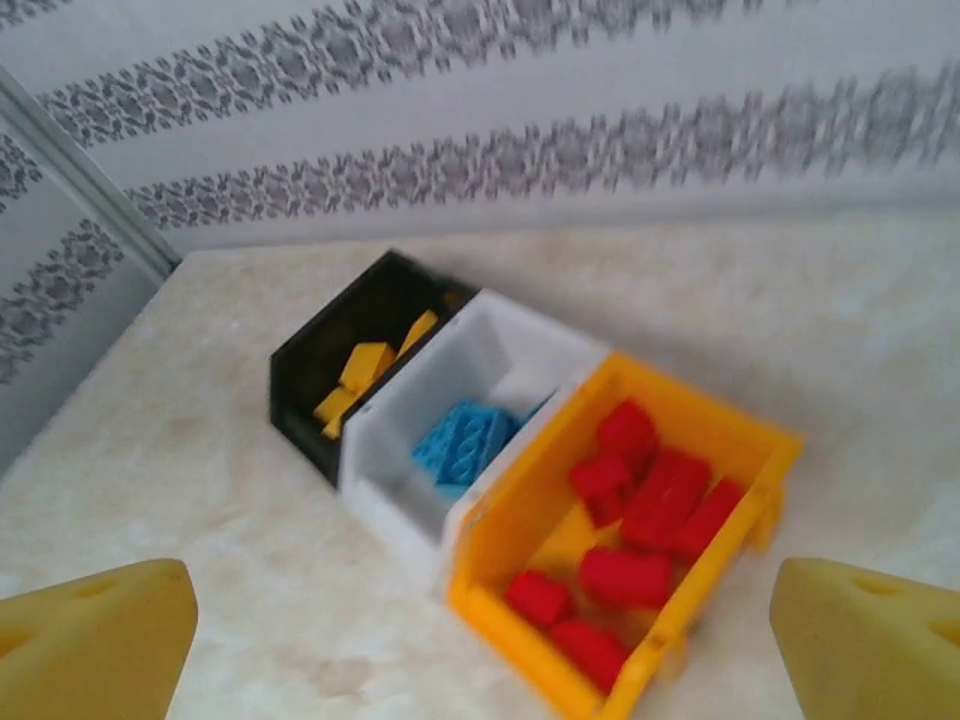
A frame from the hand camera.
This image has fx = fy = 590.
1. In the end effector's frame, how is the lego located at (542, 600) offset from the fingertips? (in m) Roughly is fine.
right by 0.03; down by 0.19; forward by 0.17
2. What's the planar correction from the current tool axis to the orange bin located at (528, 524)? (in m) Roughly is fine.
right by 0.03; down by 0.17
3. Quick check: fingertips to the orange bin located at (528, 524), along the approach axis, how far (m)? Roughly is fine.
0.21
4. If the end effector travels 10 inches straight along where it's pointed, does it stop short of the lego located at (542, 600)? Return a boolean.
false
